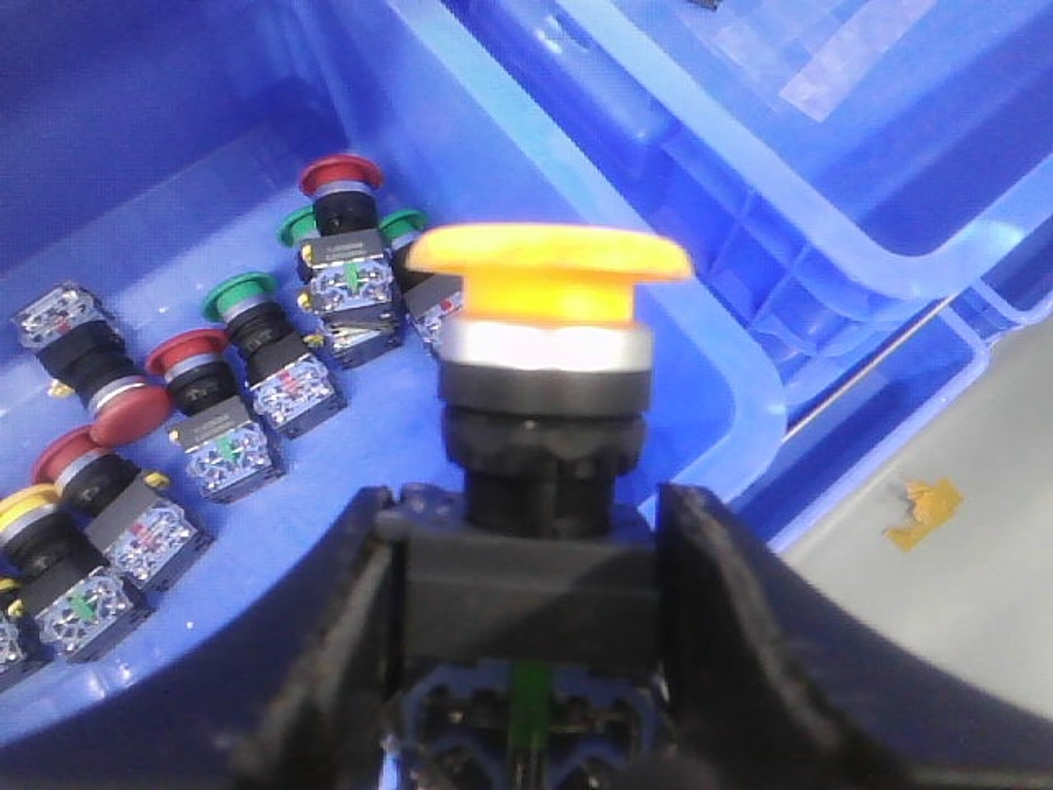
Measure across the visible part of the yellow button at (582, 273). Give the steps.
Actual size ≈ 3.9 cm
Edge pixels: (410, 267), (682, 278)
Size in pixels = sqrt((682 - 410)^2 + (278 - 267)^2) = 272 px
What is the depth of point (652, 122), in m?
0.300
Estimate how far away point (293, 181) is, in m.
0.446
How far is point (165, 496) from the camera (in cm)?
36.7
